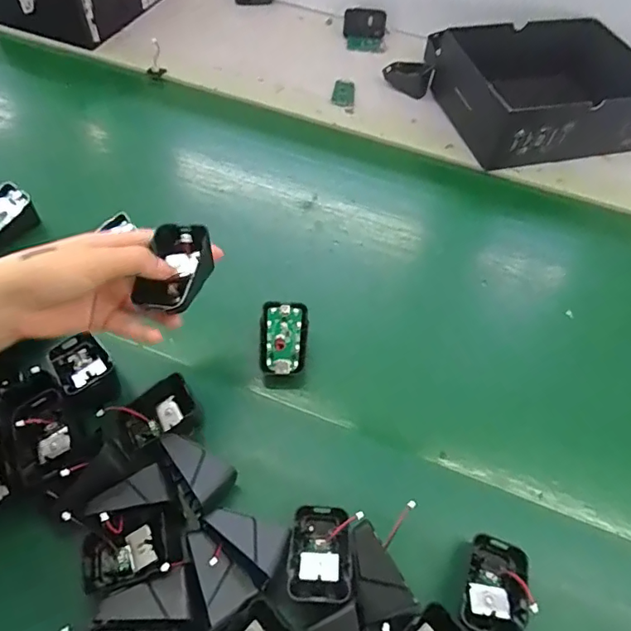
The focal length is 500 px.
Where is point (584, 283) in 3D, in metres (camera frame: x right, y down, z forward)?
(0.361, -0.043, 0.677)

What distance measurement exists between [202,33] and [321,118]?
32.8 centimetres

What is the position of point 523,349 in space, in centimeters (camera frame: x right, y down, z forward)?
(29.4, 4.7, 71.3)

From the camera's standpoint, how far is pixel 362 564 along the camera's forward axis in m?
0.362

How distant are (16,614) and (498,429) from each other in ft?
1.946

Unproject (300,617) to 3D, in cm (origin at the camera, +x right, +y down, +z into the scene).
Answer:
(-1.1, 22.5, 37.6)

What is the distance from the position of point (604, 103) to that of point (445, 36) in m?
0.247

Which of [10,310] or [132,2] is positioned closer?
[10,310]

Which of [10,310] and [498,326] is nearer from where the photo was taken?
[10,310]

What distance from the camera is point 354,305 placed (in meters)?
0.577

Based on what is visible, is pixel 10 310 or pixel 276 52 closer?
pixel 10 310

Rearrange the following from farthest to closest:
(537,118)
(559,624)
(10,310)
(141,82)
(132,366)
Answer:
(141,82)
(537,118)
(132,366)
(559,624)
(10,310)

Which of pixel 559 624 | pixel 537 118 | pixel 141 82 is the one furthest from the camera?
pixel 141 82

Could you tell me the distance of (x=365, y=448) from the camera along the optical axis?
0.466m

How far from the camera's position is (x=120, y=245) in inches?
13.65

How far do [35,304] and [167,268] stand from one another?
0.291ft

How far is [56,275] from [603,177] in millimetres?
661

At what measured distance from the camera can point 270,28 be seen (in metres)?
0.874

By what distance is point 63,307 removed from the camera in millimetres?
342

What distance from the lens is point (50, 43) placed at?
0.782 m

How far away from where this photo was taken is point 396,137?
0.698 meters

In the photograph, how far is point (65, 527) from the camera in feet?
1.324

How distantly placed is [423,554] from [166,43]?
85.8 centimetres
